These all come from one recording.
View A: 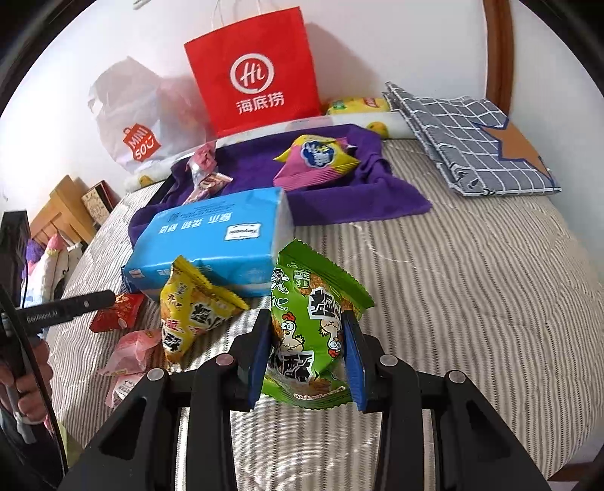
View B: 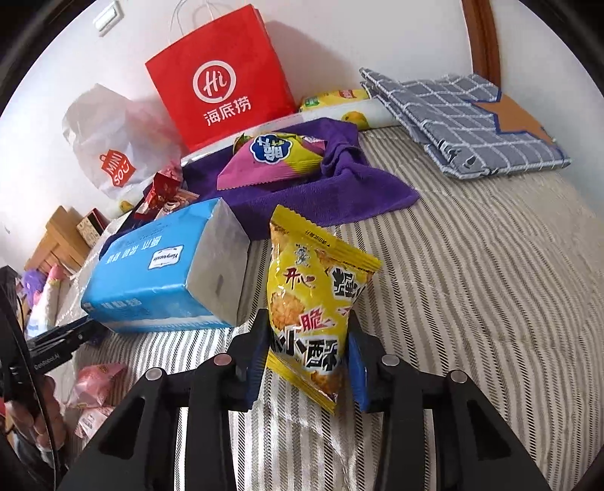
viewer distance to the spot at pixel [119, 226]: 15.2 inches
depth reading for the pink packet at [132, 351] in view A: 5.5 inches
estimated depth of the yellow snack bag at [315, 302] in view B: 3.8 inches
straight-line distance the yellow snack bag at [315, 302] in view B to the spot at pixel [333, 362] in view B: 1.1 inches
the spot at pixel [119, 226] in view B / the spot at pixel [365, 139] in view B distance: 20.2 inches
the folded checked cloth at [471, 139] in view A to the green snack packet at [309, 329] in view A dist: 15.8 inches
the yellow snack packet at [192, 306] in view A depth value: 6.1 inches
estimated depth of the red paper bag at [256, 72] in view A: 12.5 inches
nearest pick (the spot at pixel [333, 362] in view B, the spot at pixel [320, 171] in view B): the spot at pixel [333, 362] in view B
